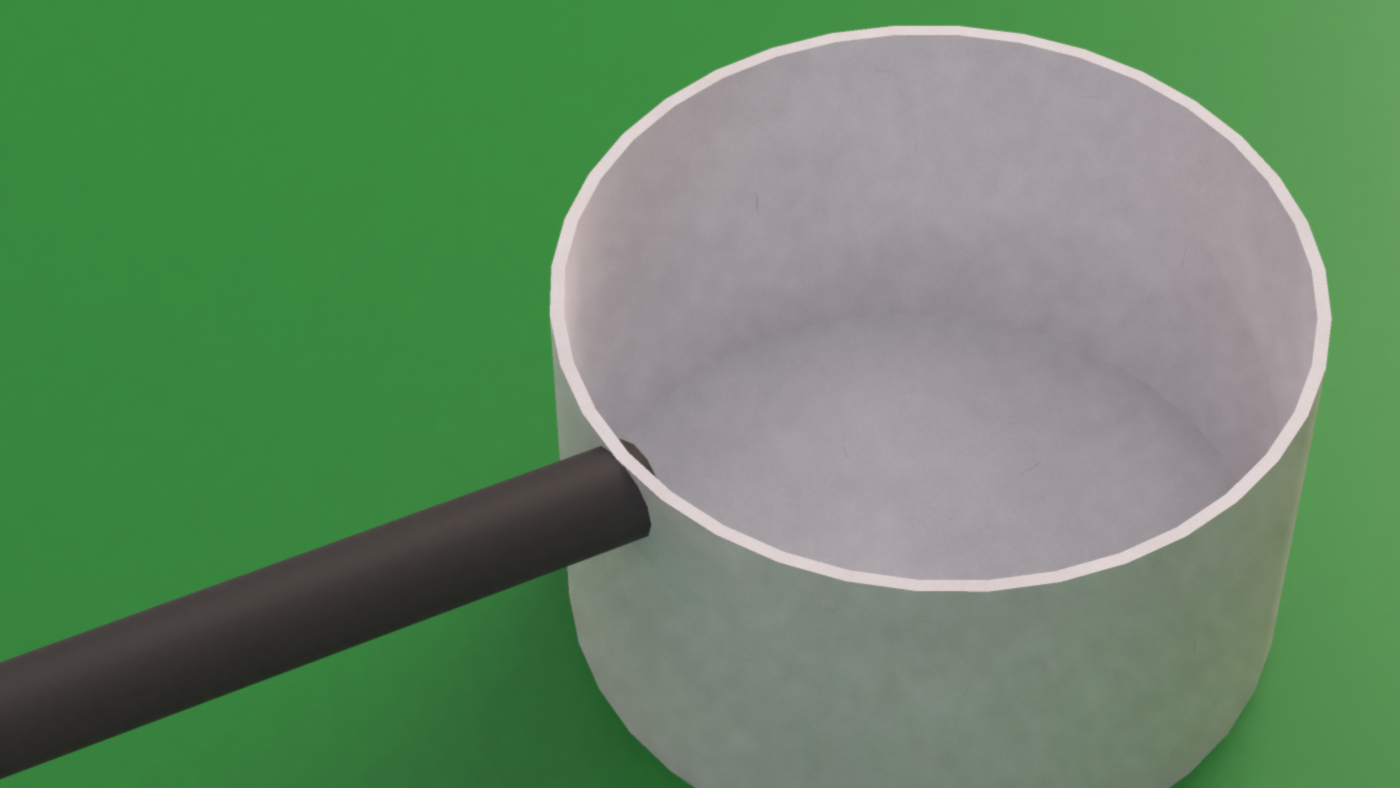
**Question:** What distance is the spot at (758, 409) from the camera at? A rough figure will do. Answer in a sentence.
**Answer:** The range from the camera to the spot at (758, 409) is 109 centimeters.

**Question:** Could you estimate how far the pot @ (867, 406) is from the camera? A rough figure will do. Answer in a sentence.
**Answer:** From the viewpoint of this photo, the pot @ (867, 406) is 109 centimeters away.

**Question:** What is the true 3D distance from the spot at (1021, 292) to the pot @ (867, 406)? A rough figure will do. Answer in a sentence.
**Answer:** Taking depth into account, the spot at (1021, 292) and the pot @ (867, 406) are 5 centimeters apart.

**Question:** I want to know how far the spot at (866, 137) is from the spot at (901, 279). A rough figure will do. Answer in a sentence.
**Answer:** The distance separating the spot at (866, 137) and the spot at (901, 279) is roughly 5 centimeters.

